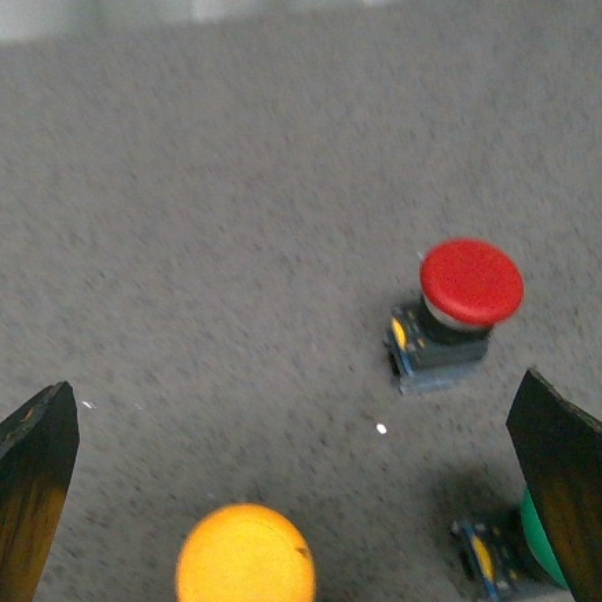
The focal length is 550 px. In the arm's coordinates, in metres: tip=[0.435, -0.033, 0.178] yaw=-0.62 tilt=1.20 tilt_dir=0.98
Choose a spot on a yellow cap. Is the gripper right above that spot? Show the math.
Yellow cap: pixel (245, 554)
Going straight down, the gripper lands at: (276, 505)
Gap right in the image ≈ -0.010 m
Gap up in the image ≈ -0.014 m
Image right, in the arm's axes = (cos(yaw), sin(yaw)) = (cos(-0.62), sin(-0.62)) = (0.814, -0.581)
Image up, in the arm's axes = (-sin(yaw), cos(yaw)) = (0.581, 0.814)
Move = gap right * image right + gap up * image up = -0.010 * (0.814, -0.581) + (-0.014) * (0.581, 0.814) = (-0.016, -0.006) m
Target = tip + move = (0.435, -0.033) + (-0.016, -0.006) = (0.419, -0.039) m
Length of the move = sqrt((-0.016)^2 + (-0.006)^2) = 0.017 m
Lined up (within 0.02 m)? 0.017 < 0.02, so yes
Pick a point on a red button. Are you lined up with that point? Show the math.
Red button: pixel (472, 279)
Going straight down, the gripper lands at: (276, 505)
Gap right in the image ≈ 0.076 m
Gap up in the image ≈ 0.080 m
Image right, in the arm's axes = (cos(yaw), sin(yaw)) = (cos(-0.62), sin(-0.62)) = (0.814, -0.581)
Image up, in the arm's axes = (-sin(yaw), cos(yaw)) = (0.581, 0.814)
Move = gap right * image right + gap up * image up = 0.076 * (0.814, -0.581) + 0.080 * (0.581, 0.814) = (0.108, 0.021) m
Target = tip + move = (0.435, -0.033) + (0.108, 0.021) = (0.543, -0.012) m
Length of the move = sqrt(0.108^2 + 0.021^2) = 0.110 m
Lined up (within 0.02 m)? 0.110 >= 0.02, so no
